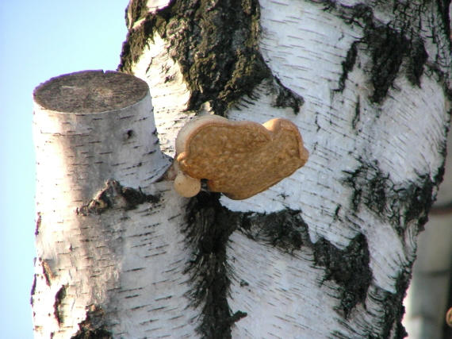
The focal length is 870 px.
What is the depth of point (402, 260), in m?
1.275
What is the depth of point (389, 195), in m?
1.232
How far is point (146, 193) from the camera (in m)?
1.007
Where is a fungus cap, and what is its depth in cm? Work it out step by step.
Position in the image: (239, 153)
Edges: (176, 152), (308, 155)
Span in the image = √((308 - 176)² + (155 - 152)²) = 132 px
Actual span ≈ 15.0 cm
Depth = focal length · actual span / span in the image = 870 · 15.0 / 132 = 98.9 cm
